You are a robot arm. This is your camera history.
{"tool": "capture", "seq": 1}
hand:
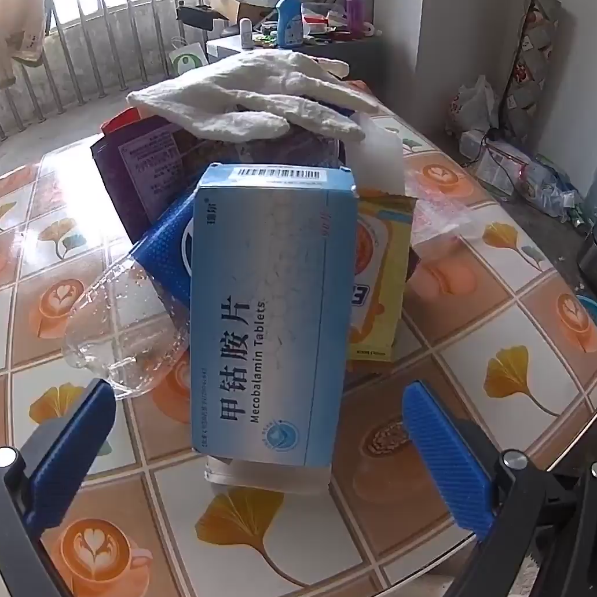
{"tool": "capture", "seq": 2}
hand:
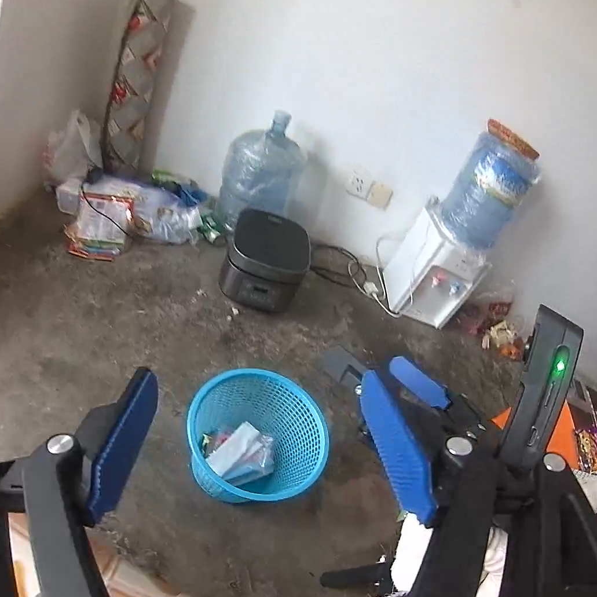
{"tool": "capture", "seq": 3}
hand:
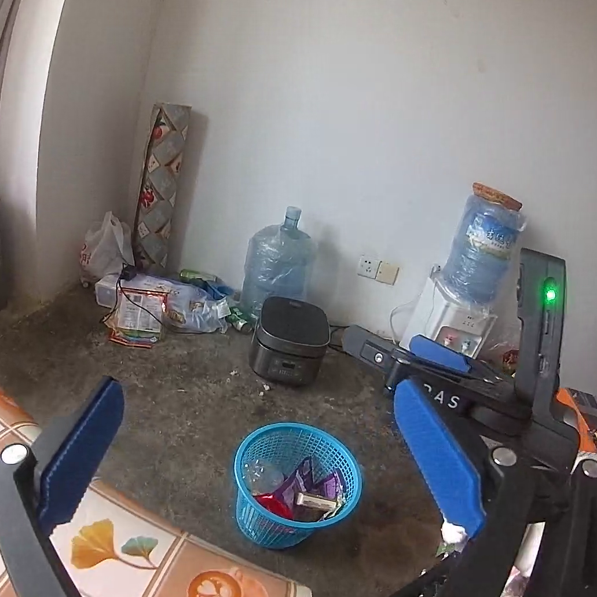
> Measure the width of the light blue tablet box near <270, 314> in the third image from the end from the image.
7.2cm
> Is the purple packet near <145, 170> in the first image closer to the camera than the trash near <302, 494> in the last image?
yes
